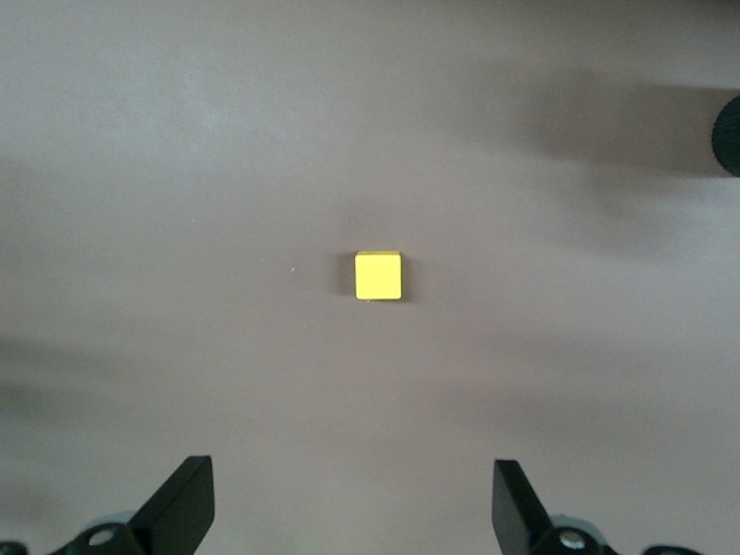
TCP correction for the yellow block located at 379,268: Right by 0.1 inches, up by 2.0 inches.
